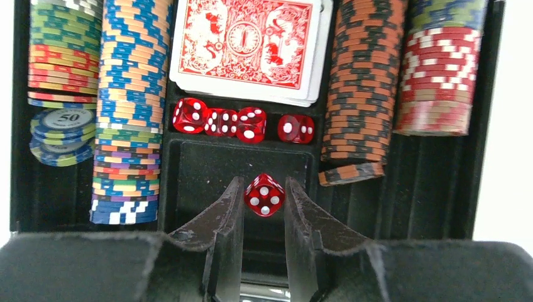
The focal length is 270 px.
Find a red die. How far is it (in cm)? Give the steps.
Pixel: (265, 192)
Endpoints: (252, 210), (277, 182)
Size in pixels = √((277 - 252)² + (210 - 182)²) = 38 px
Physical size ≈ 1.9 cm
Distance from the camera = focal length × physical size / size in pixels = 270 × 1.9 / 38 = 13.5 cm
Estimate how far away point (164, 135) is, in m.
0.175
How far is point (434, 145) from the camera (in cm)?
18.0
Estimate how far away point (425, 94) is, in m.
0.151
